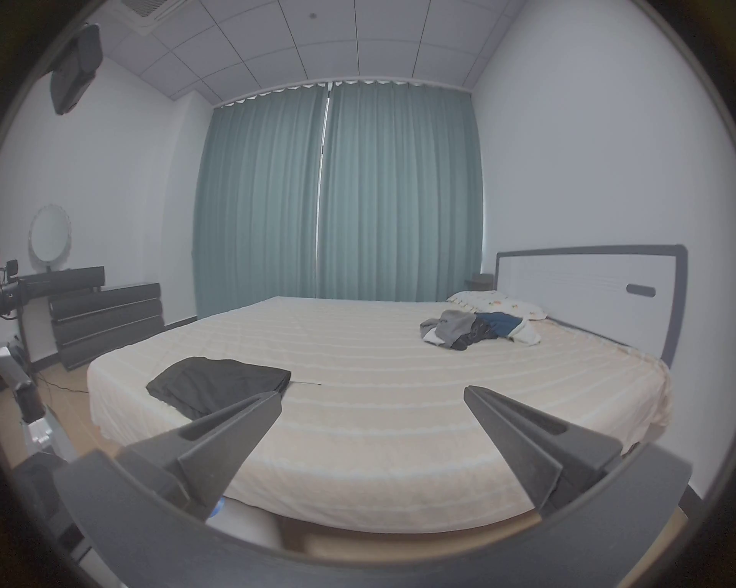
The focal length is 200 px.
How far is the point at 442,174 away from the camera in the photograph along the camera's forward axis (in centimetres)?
173.9

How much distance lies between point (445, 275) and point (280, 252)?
167.7 centimetres

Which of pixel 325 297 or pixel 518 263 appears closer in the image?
pixel 518 263

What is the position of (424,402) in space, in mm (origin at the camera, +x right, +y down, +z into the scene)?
(123, 232, 386)

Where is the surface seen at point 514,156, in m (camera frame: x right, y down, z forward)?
(1.205, -1.132, 1.183)

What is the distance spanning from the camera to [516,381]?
1.412 ft

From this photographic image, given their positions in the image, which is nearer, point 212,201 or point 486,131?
point 486,131

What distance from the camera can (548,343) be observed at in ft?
2.138

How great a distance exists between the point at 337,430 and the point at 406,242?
5.798 ft

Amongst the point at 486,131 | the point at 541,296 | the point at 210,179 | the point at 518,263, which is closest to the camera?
the point at 541,296

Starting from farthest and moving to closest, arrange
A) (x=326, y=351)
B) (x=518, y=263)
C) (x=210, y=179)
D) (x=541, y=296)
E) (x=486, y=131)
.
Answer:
1. (x=210, y=179)
2. (x=486, y=131)
3. (x=518, y=263)
4. (x=541, y=296)
5. (x=326, y=351)

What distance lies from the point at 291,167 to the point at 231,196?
29.63 inches

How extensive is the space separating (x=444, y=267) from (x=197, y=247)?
2.807 m

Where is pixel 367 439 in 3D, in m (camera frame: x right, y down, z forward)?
(-0.001, 0.241, 0.286)

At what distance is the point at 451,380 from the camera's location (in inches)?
18.53

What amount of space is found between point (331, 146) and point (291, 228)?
0.946m

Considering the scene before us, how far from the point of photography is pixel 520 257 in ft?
4.140

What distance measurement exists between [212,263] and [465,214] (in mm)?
2789

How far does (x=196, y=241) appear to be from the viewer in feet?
6.070

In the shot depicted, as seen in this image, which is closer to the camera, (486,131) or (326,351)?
(326,351)

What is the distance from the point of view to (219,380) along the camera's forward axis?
0.377 meters

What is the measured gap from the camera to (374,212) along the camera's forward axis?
1811 mm

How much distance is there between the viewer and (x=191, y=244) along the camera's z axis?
1835 millimetres
